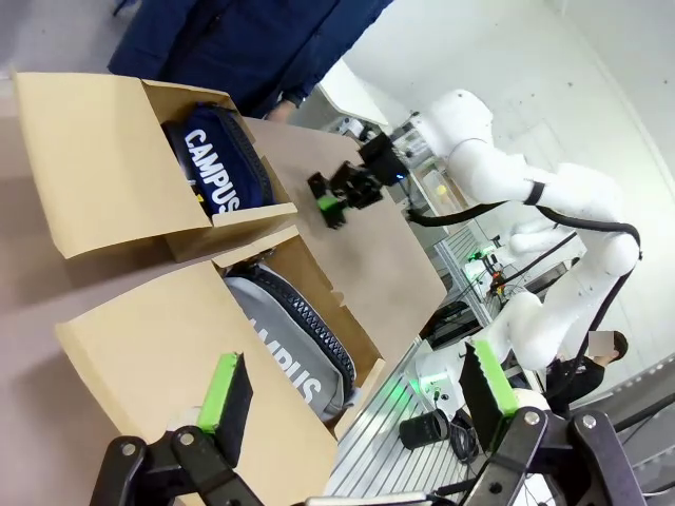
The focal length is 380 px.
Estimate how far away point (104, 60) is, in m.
1.405
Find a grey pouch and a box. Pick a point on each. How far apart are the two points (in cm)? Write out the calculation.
Grey pouch: pixel (314, 361), depth ≈ 39.7 cm
Box: pixel (111, 183), depth ≈ 32.4 cm
Gap in the image plane ≈ 26.8 cm
Depth gap = 39.7 - 32.4 = 7.3 cm
Straight-line distance = √(gap in the image plane² + depth gap²) = √(26.8² + 7.3²) = 27.8 cm
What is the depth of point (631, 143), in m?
2.590
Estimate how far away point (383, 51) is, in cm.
263.1
